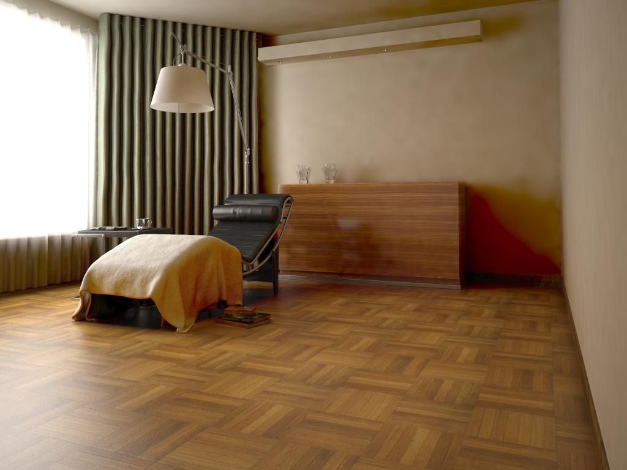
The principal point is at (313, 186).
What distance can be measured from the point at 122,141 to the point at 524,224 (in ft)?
12.2

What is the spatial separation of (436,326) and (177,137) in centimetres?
318

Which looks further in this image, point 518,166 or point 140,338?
point 518,166

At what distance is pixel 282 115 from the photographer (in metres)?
5.65

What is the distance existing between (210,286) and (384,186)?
6.35 ft

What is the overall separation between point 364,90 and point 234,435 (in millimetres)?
4056

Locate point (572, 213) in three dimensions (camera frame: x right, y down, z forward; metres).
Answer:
(1.39, 0.15, 2.91)

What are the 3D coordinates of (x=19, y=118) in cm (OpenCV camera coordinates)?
(-234, -54, 431)

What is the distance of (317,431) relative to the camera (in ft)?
5.69

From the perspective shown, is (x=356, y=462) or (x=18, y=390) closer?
(x=356, y=462)

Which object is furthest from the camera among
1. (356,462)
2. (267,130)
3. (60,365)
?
(267,130)

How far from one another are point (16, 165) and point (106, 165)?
2.75 feet

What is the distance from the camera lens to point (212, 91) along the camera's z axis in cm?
546

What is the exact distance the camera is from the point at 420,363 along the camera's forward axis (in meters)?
2.46

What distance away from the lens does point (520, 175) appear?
472 centimetres

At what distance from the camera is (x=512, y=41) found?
4.77 m

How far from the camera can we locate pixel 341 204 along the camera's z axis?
193 inches

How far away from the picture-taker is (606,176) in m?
1.29

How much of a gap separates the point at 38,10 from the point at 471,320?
13.8ft

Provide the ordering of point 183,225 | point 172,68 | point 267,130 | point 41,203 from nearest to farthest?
point 172,68, point 41,203, point 183,225, point 267,130

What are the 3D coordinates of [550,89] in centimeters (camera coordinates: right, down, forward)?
(203, -83, 464)

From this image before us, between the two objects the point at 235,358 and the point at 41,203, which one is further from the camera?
the point at 41,203

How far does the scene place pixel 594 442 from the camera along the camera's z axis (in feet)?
5.33
